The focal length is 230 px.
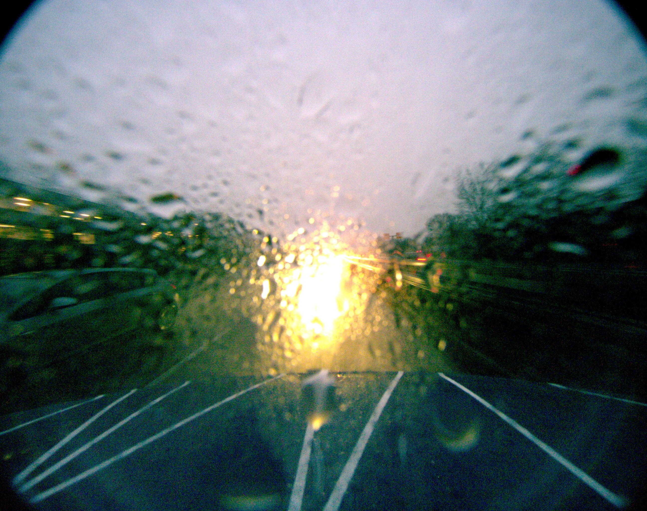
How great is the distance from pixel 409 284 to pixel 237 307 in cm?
621

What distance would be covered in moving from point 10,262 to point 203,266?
20.6 meters

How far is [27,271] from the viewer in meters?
15.4

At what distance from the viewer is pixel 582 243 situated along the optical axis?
18.9m

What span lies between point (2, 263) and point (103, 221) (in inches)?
358

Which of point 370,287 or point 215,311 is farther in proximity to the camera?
point 370,287

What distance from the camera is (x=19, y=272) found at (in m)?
15.1

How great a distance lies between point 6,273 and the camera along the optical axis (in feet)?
46.7

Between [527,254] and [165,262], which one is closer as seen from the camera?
[527,254]

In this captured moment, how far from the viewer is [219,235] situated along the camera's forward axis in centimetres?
4464

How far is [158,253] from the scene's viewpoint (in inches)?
1050

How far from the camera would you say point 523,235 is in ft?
96.0

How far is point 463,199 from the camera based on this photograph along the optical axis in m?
35.4

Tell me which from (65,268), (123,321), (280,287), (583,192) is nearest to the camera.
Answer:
(123,321)

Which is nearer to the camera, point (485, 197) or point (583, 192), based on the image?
point (583, 192)

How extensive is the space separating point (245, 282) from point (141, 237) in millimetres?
15996

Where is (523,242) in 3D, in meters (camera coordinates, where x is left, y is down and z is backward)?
(-25.11, -2.00, -28.76)

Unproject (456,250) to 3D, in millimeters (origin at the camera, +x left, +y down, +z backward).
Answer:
(-25675, -1530, -44113)

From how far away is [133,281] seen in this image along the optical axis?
14.7 feet

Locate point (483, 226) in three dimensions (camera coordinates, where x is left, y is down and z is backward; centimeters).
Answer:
(-2592, -518, -3705)

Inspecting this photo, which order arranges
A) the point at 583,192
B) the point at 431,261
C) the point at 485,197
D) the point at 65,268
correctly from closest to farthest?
the point at 431,261 → the point at 65,268 → the point at 583,192 → the point at 485,197

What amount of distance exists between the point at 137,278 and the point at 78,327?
1508 mm

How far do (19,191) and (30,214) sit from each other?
11.2ft
